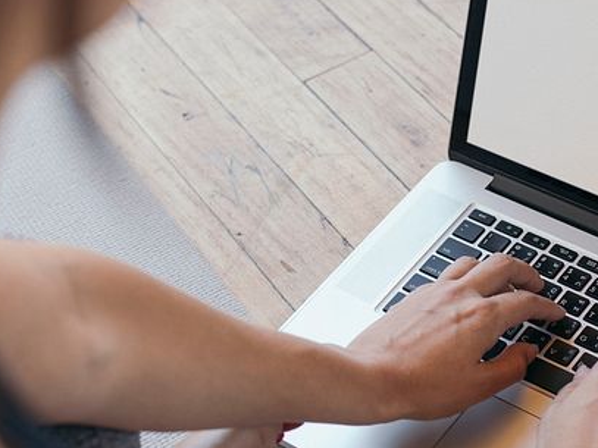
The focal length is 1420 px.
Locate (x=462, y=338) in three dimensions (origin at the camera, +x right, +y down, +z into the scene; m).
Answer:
(0.11, 0.08, 0.98)

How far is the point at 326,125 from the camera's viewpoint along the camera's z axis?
4.31 ft

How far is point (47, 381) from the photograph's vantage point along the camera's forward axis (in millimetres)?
811

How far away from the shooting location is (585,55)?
3.44 ft

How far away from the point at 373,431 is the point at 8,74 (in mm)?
597

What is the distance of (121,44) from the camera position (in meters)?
1.45

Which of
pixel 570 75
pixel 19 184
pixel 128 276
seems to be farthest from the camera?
pixel 19 184

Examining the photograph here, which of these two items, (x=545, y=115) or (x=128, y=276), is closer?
(x=128, y=276)

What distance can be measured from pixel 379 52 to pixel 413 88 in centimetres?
7

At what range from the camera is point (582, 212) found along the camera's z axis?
3.62 feet

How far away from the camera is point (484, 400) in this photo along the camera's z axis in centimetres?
100

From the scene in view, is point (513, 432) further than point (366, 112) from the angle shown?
No

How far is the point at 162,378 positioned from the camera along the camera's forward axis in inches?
34.4

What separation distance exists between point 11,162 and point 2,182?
3cm

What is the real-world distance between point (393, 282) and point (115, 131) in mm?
368

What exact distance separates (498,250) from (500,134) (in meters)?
0.09

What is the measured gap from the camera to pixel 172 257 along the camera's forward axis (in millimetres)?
1203

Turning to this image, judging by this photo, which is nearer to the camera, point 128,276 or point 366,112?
point 128,276

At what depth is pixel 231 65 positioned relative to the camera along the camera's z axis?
141cm

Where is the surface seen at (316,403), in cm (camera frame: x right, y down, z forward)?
(1, 12, 94)

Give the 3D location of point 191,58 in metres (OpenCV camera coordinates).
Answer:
(-0.10, -0.16, 1.42)

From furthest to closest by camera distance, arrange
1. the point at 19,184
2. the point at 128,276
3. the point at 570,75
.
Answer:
1. the point at 19,184
2. the point at 570,75
3. the point at 128,276

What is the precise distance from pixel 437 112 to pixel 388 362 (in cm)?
40
